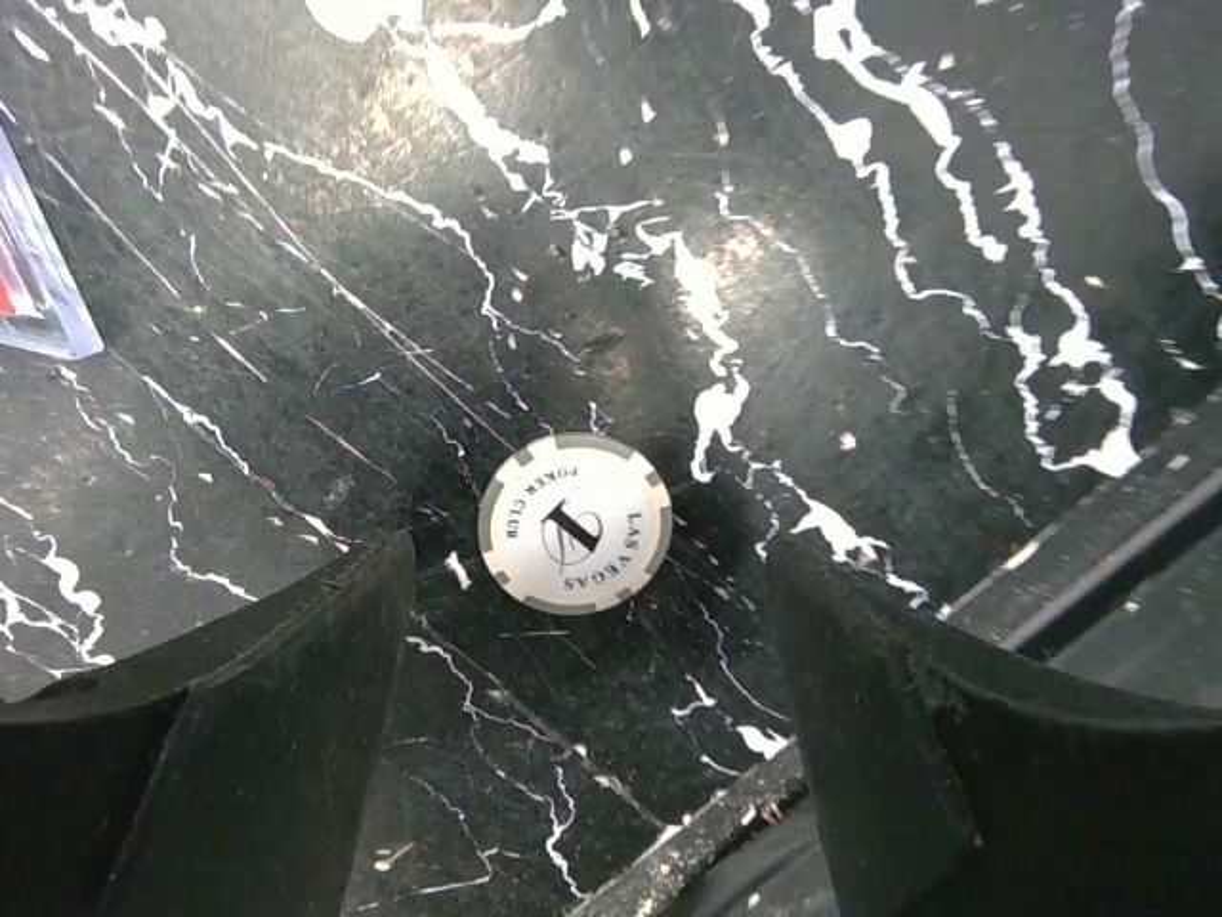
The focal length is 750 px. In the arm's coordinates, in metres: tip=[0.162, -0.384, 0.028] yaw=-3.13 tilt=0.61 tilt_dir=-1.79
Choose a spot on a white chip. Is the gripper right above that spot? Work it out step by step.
White chip: at (575, 514)
Where the gripper would land: (581, 540)
Error right in the image ≈ -0.001 m
Error up in the image ≈ 0.006 m
Image right, in the arm's axes = (cos(yaw), sin(yaw)) = (cos(-3.13), sin(-3.13)) = (-1.000, -0.012)
Image up, in the arm's axes = (-sin(yaw), cos(yaw)) = (0.012, -1.000)
Move = error right · image right + error up · image up = -0.001 · (-1.000, -0.012) + 0.006 · (0.012, -1.000) = (0.001, -0.006) m
Target = tip + move = (0.162, -0.384) + (0.001, -0.006) = (0.163, -0.390) m
Length of the move = √(0.001² + (-0.006)²) = 0.006 m
Lined up (within 0.02 m)? 0.006 < 0.02, so yes
